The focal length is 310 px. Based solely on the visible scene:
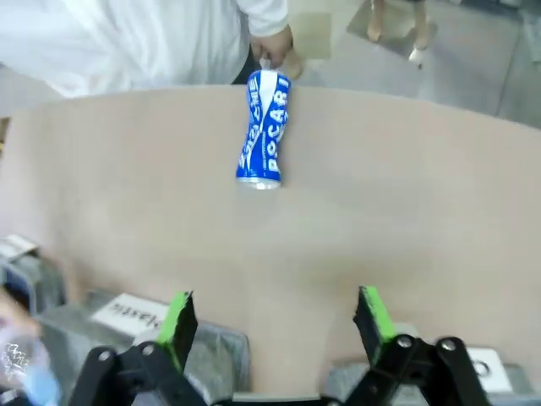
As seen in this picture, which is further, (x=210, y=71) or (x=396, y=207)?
(x=210, y=71)

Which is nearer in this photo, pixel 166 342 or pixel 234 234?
pixel 166 342

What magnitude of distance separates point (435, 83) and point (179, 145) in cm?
117.6

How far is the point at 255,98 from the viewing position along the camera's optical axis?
0.33m

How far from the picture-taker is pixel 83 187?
44.1cm

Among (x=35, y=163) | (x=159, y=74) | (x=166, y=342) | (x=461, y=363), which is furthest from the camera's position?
(x=35, y=163)

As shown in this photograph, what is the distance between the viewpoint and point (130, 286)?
1.315 feet

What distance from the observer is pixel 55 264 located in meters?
0.45

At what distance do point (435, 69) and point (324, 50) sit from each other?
1.671ft

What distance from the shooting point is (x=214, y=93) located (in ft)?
1.27

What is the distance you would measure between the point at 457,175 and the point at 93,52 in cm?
52.7

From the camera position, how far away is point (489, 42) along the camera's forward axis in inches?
40.05

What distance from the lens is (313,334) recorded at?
0.33 m

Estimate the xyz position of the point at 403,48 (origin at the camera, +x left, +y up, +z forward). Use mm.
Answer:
(-593, 709, 1131)

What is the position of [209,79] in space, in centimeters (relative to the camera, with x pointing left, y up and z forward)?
(11.1, 23.2, 50.8)

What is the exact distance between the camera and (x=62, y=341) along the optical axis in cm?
36.7

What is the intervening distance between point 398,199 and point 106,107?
465 millimetres
